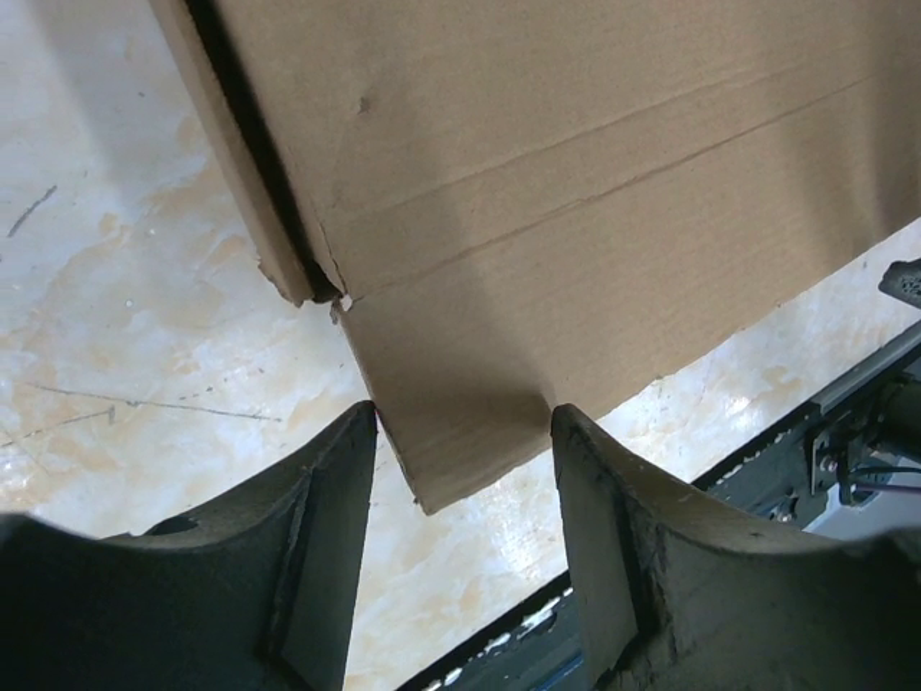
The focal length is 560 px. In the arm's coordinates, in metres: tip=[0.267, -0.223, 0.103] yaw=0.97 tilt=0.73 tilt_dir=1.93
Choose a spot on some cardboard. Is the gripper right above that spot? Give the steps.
Cardboard: at (554, 195)
Spot straight below the gripper: (471, 418)
Gap right in the image ≈ 0.021 m
Gap up in the image ≈ 0.057 m
Image right, in the arm's axes = (cos(yaw), sin(yaw)) = (cos(0.97), sin(0.97)) = (0.565, 0.825)
Image up, in the arm's axes = (-sin(yaw), cos(yaw)) = (-0.825, 0.565)
Move = gap right × image right + gap up × image up = 0.021 × (0.565, 0.825) + 0.057 × (-0.825, 0.565) = (-0.035, 0.050) m
Target = tip + move = (0.267, -0.223) + (-0.035, 0.050) = (0.232, -0.173) m
Distance to move = √((-0.035)² + 0.050²) = 0.061 m
Lined up (within 0.02 m)? 0.061 ≥ 0.02, so no
